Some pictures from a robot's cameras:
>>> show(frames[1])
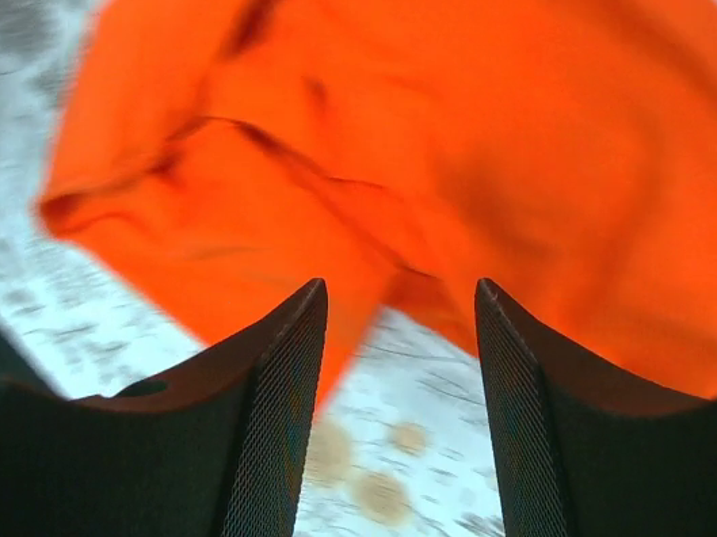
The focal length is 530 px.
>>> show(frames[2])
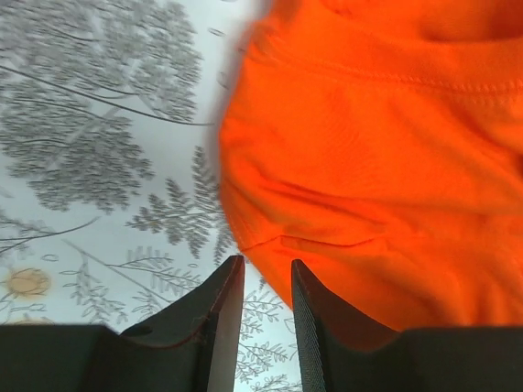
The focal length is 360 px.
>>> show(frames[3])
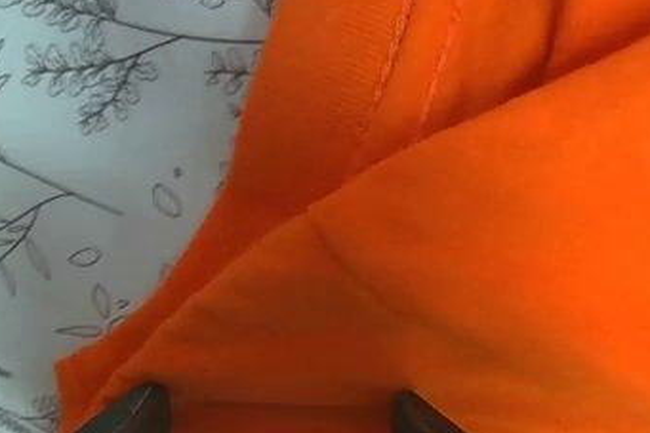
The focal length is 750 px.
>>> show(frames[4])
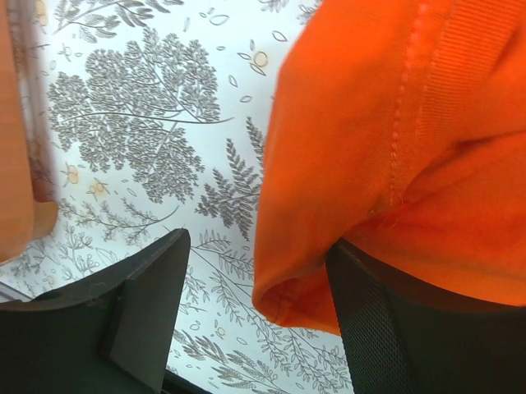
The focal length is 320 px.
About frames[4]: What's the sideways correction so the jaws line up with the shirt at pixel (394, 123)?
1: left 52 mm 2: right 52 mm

2

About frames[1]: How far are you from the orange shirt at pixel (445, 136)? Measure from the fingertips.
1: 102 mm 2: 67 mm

1

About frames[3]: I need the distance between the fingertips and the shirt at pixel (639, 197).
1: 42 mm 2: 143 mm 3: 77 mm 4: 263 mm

3

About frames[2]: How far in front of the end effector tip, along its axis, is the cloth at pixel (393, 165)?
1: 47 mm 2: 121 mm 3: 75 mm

1

